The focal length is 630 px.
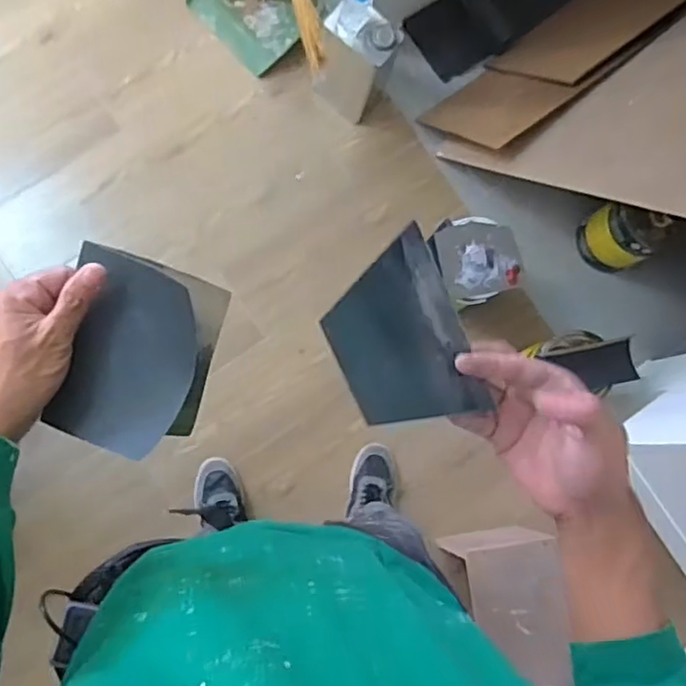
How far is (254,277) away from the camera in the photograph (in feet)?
4.961

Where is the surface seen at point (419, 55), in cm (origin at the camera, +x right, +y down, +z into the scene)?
(18.5, -71.0, 164.9)

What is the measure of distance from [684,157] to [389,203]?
603 mm

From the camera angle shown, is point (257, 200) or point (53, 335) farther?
point (257, 200)

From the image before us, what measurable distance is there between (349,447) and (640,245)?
0.784 m

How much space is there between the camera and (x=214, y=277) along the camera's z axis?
4.937ft

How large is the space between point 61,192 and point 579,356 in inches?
48.18

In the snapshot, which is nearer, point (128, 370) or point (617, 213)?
point (128, 370)

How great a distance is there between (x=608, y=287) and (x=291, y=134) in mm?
847

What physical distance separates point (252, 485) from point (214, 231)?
0.612 metres

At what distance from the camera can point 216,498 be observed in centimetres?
136.4

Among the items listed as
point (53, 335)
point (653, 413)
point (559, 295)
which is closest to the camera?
point (53, 335)

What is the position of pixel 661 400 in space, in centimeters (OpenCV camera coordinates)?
(66.4, 12.4, 135.8)

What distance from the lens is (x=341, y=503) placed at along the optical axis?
1469 millimetres

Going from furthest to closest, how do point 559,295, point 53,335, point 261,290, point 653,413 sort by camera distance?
point 559,295, point 261,290, point 653,413, point 53,335

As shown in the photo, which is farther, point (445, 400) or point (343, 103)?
point (343, 103)

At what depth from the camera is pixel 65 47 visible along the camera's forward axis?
1.486 m

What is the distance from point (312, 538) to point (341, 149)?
1.146 meters

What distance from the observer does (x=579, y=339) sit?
1377 millimetres

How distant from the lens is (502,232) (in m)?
1.366

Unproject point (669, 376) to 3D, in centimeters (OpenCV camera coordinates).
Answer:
(67.1, 7.2, 134.6)

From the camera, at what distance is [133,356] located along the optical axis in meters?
0.446

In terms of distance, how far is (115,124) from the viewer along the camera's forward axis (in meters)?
1.479
